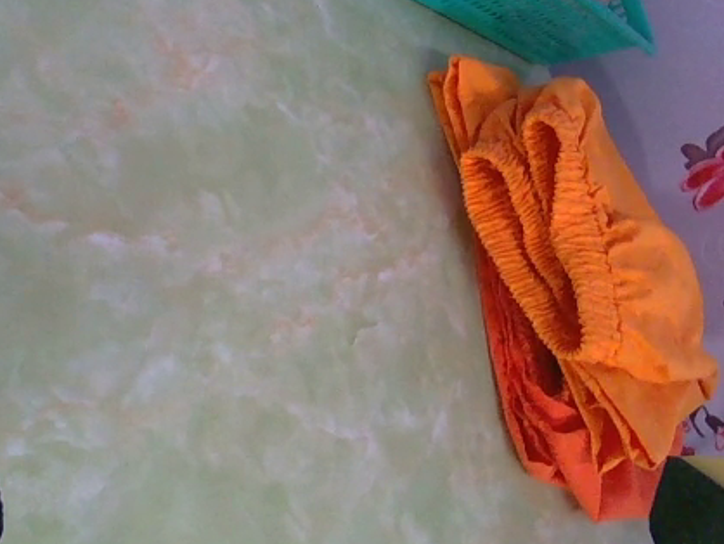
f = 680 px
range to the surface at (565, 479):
45.6 centimetres.
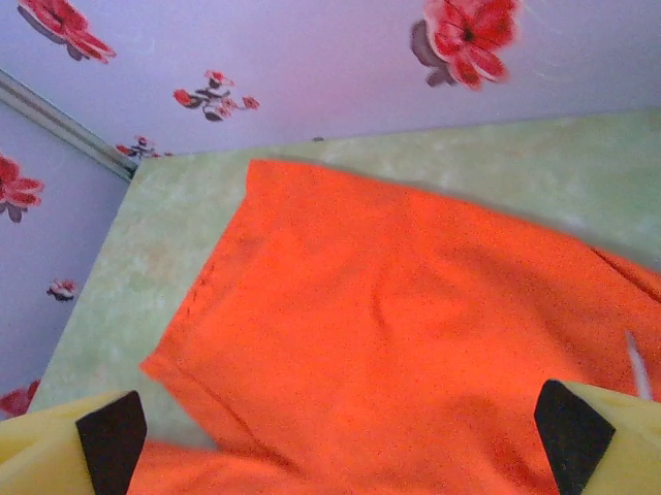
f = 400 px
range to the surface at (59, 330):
64.3 centimetres.
